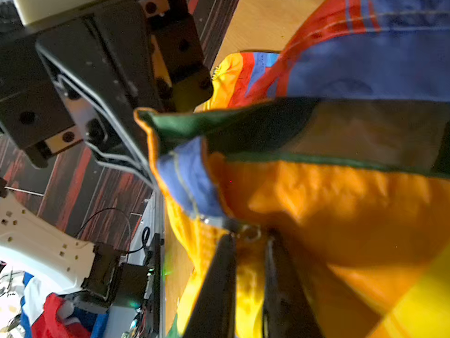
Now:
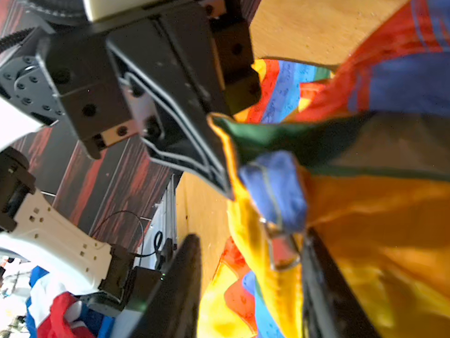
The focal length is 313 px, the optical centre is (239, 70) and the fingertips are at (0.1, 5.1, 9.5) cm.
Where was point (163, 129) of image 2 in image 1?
[106, 130]
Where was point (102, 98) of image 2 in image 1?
[40, 104]
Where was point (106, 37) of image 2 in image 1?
[35, 41]
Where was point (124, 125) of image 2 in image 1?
[70, 130]
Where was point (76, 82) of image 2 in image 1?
[6, 88]
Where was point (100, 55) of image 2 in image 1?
[30, 59]
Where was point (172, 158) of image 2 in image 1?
[115, 159]
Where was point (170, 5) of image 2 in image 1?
[104, 4]
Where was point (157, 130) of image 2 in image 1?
[100, 132]
